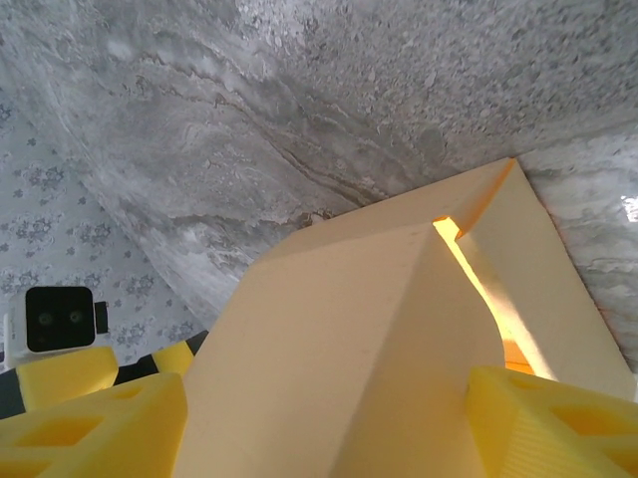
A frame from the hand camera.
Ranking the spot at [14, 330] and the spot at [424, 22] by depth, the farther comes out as the spot at [14, 330].
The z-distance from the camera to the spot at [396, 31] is 12.3 centimetres.
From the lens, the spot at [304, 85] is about 16.3 centimetres away.
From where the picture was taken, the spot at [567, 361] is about 12.0 centimetres away.
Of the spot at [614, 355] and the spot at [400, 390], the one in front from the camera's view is the spot at [400, 390].
